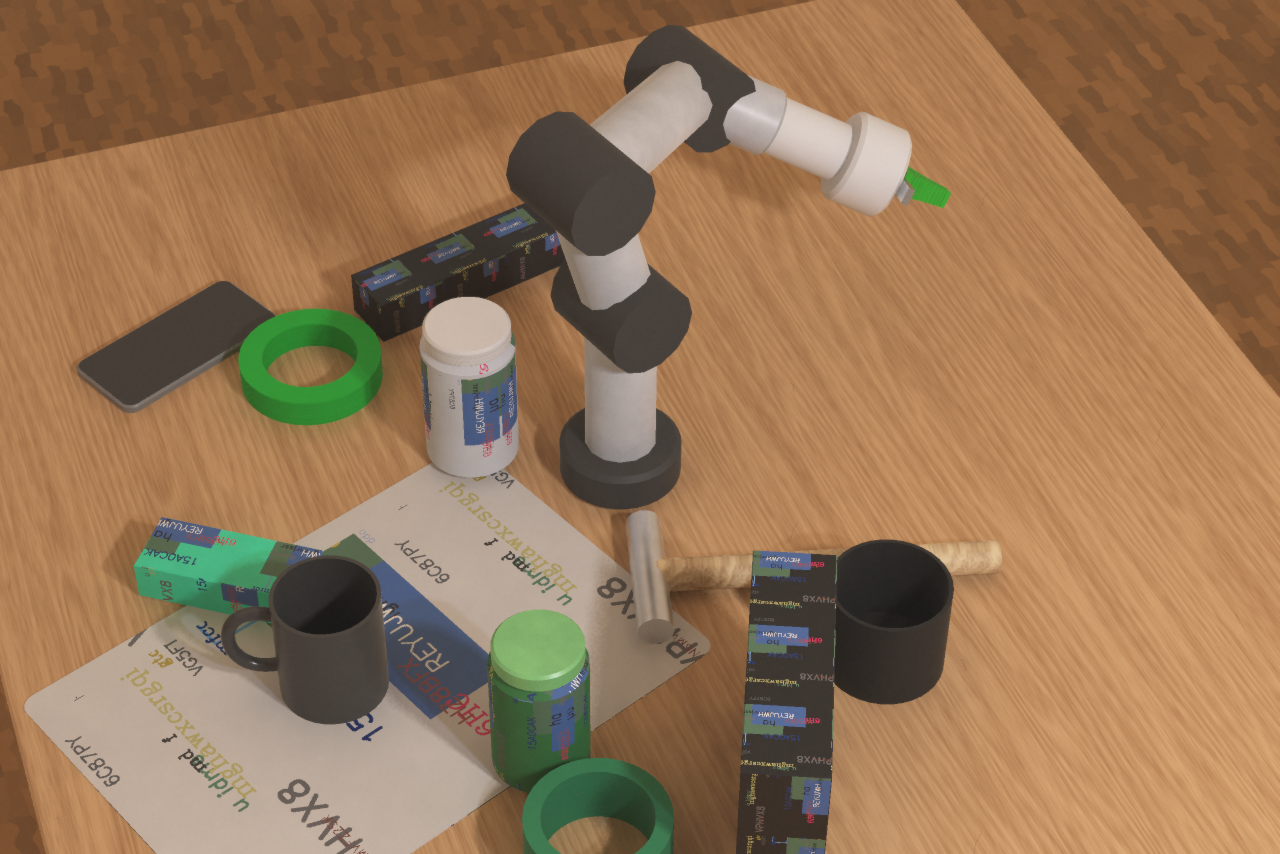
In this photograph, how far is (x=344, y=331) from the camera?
206.4 centimetres

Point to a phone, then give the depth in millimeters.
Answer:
(174,347), 2072 millimeters

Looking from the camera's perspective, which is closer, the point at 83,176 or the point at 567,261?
the point at 567,261

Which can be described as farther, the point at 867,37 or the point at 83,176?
the point at 867,37

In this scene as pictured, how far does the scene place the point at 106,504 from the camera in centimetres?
195.3

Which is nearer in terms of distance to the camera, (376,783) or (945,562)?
(376,783)

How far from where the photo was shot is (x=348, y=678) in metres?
1.767

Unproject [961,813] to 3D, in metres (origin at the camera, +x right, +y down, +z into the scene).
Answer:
(0.219, 0.264, 1.744)

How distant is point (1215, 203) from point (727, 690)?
77.66 inches

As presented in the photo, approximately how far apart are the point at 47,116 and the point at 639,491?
2027 millimetres

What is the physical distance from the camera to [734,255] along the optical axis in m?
2.176

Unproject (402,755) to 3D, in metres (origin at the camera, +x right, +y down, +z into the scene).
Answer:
(-0.165, 0.228, 1.776)

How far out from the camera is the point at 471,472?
196.4 centimetres

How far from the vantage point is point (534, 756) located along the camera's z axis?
171.7cm

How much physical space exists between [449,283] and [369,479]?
0.674ft

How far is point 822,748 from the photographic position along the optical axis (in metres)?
1.578

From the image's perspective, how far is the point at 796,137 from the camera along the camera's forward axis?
1990 mm

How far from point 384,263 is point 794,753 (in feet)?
2.282
